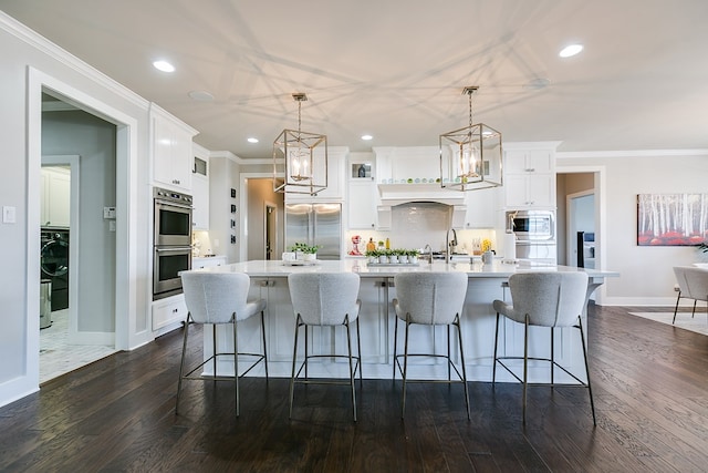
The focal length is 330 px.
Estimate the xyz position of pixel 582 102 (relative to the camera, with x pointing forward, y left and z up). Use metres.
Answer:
(3.70, -2.55, 1.50)

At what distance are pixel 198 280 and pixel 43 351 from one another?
2554 mm

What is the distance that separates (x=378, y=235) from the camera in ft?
19.4

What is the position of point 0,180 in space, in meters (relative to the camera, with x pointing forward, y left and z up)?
(2.25, 2.40, 0.38)

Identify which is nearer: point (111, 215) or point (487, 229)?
point (111, 215)

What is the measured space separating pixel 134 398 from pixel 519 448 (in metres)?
2.56

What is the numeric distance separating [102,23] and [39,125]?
91cm

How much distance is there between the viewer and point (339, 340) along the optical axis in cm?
274

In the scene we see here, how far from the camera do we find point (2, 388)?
88.0 inches

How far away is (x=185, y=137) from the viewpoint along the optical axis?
174 inches

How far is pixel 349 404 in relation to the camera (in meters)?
2.29

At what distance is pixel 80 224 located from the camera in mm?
3609

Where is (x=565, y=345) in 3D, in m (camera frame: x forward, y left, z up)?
(2.62, -1.68, -0.86)

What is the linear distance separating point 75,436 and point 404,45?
3381mm

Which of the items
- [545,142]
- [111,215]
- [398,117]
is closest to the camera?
[111,215]

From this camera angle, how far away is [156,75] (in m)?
3.09

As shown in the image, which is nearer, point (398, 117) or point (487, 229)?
point (398, 117)

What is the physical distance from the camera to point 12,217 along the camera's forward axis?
2.32 meters

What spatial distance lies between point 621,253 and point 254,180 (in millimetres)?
6950

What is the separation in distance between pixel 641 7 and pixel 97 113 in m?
4.41

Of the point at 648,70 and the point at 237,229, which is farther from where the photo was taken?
the point at 237,229

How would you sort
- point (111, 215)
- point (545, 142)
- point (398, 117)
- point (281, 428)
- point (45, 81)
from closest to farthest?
point (281, 428)
point (45, 81)
point (111, 215)
point (398, 117)
point (545, 142)

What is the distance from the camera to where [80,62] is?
2840 mm
